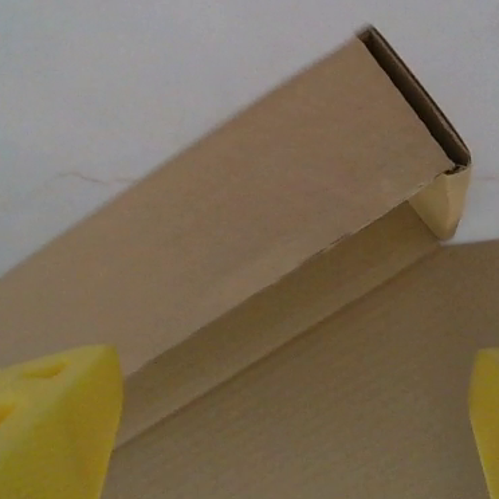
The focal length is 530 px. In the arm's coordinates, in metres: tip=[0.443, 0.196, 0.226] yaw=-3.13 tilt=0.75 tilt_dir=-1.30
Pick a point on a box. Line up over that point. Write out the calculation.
Box: at (289, 313)
Where the gripper would land: (379, 337)
Gap right in the image: about -0.051 m
Gap up in the image: about 0.013 m
Image right, in the arm's axes = (cos(yaw), sin(yaw)) = (cos(-3.13), sin(-3.13)) = (-1.000, -0.012)
Image up, in the arm's axes = (-sin(yaw), cos(yaw)) = (0.012, -1.000)
Move = gap right * image right + gap up * image up = -0.051 * (-1.000, -0.012) + 0.013 * (0.012, -1.000) = (0.051, -0.012) m
New position = tip + move = (0.443, 0.196) + (0.051, -0.012) = (0.494, 0.184) m
Distance to move = sqrt(0.051^2 + (-0.012)^2) = 0.052 m
Already lined up (within 0.02 m)? 0.052 >= 0.02, so no
